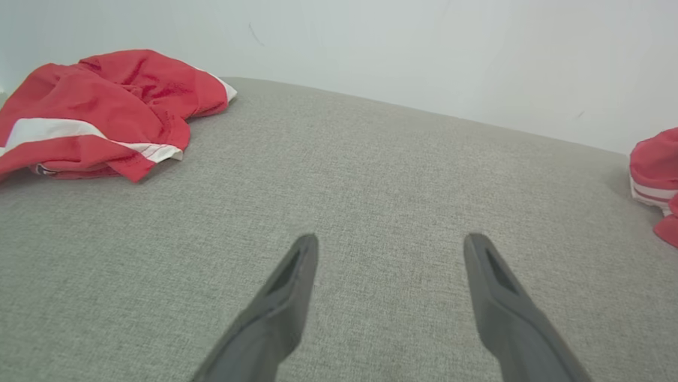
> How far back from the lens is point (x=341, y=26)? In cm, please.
64.3
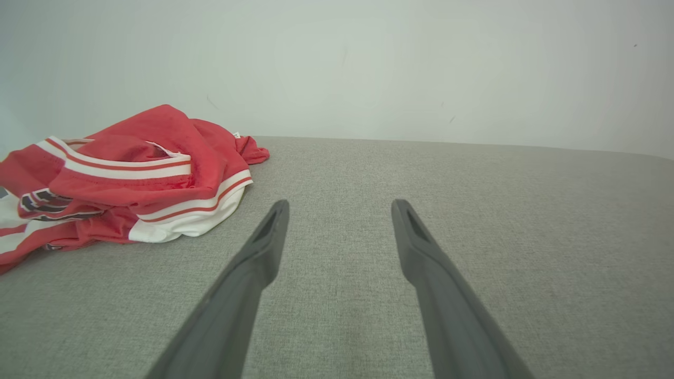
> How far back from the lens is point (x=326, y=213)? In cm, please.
26.9
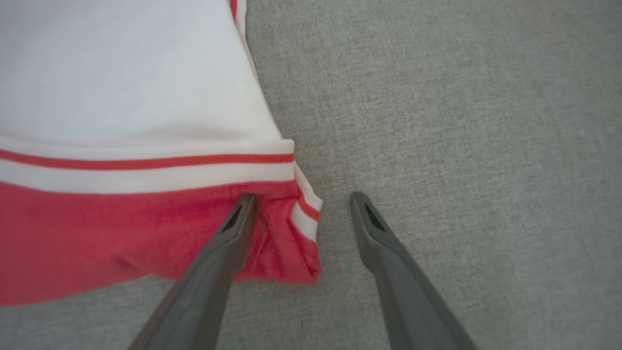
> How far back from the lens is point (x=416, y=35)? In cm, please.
11.1
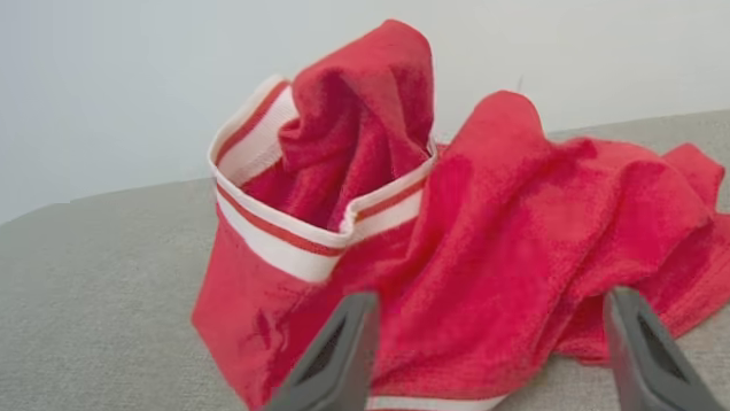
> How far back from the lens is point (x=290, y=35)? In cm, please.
69.1
